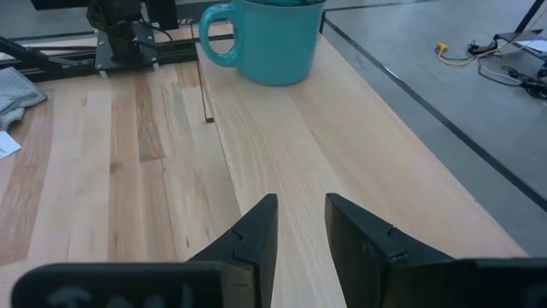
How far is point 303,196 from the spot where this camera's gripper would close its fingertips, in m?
0.123

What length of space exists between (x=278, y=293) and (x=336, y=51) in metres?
0.344

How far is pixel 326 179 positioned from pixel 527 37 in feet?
11.944

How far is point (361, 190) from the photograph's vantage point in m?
0.237

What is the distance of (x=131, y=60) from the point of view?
589 millimetres

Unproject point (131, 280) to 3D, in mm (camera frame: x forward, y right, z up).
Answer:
(35, -18, -16)

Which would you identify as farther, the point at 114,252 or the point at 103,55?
the point at 103,55

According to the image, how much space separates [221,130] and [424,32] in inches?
132.64

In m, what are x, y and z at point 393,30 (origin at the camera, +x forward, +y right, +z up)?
(2.953, 1.273, 1.335)

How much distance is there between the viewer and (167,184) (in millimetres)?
410

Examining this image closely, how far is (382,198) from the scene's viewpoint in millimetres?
232

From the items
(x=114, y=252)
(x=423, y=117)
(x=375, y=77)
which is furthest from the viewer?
(x=375, y=77)

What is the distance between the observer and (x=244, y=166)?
0.247 m

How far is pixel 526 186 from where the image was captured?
5.210ft

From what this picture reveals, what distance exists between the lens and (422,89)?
7.287 ft

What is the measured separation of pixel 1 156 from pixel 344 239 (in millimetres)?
560

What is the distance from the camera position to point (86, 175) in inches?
16.25

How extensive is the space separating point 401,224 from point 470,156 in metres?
1.888

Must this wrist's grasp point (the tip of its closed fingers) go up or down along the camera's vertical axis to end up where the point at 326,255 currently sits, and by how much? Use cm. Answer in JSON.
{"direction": "down", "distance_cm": 5.3}

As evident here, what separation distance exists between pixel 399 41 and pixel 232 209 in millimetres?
2987

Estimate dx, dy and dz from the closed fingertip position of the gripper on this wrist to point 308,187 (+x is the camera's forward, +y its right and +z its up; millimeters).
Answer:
(128, 19, -9)

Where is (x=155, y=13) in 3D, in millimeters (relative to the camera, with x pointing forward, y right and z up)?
(710, -308, 366)

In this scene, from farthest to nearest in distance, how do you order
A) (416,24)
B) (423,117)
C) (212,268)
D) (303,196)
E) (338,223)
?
(416,24), (423,117), (303,196), (338,223), (212,268)

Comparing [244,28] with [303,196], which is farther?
[244,28]

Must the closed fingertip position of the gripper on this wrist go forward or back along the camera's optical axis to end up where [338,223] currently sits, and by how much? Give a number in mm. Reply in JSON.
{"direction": "back", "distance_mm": 21}

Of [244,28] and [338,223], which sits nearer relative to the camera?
[338,223]

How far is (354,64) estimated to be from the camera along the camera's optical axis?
8.015ft
